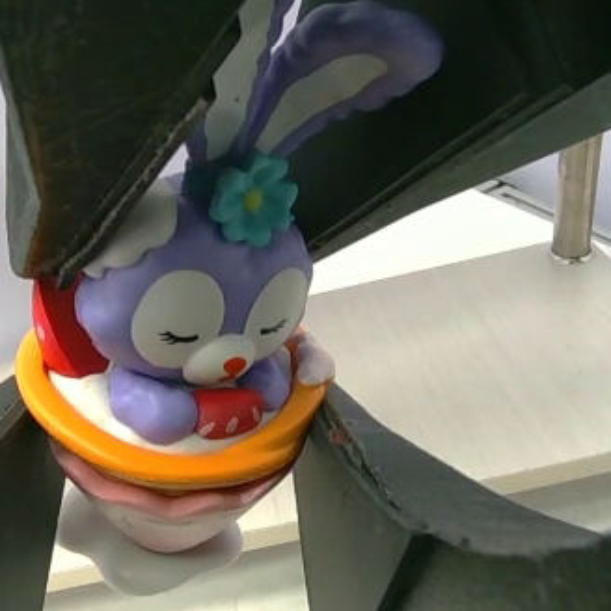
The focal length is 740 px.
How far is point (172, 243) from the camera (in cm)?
9.6
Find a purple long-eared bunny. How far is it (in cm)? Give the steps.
Pixel: (194, 295)
Opposite edges: (134, 431), (367, 2)
Size in pixels = √((367 - 134)² + (431 - 2)²) = 488 px
True size ≈ 6.4 cm
Depth = focal length · true size / size in pixels = 740 · 6.4 / 488 = 9.7 cm
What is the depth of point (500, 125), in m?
0.087
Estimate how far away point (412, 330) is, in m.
0.496
